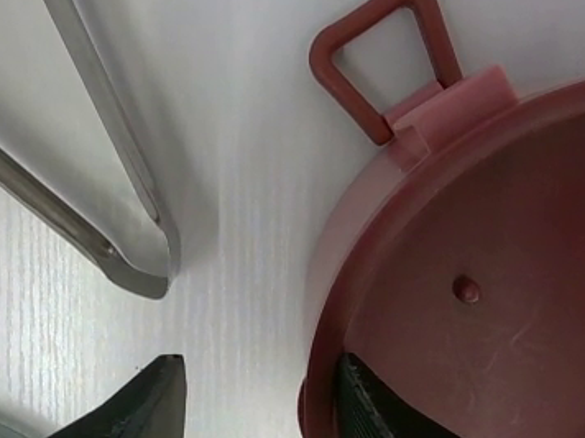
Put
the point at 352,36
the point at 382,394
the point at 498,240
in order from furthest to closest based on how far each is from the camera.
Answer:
the point at 352,36 → the point at 498,240 → the point at 382,394

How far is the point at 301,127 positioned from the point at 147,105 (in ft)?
0.157

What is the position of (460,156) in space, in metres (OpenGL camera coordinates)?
(0.032, 0.012, -0.128)

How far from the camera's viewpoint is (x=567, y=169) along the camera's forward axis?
0.432ft

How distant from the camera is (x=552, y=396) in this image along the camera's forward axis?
0.142 metres

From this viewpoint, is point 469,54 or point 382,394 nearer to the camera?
point 382,394

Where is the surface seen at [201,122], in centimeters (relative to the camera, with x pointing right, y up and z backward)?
(-2.8, 2.9, -19.9)

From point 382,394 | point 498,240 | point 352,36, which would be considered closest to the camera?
point 382,394

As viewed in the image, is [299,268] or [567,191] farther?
[299,268]

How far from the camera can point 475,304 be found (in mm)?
138

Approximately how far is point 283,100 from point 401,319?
0.087 meters

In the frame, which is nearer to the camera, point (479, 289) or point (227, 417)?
point (479, 289)

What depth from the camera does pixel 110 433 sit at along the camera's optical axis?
0.093 m

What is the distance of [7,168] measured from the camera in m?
0.195

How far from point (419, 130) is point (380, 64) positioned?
7.0 centimetres

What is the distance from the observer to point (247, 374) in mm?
211

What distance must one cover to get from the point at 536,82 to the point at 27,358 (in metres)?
0.185

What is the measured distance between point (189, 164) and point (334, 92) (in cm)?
4.9

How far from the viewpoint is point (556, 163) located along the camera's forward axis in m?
0.131

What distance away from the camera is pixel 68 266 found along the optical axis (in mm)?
206

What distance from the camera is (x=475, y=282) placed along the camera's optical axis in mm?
137

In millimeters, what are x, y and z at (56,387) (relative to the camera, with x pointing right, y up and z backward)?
(-82, -58, -213)

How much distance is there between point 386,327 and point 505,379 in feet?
0.096
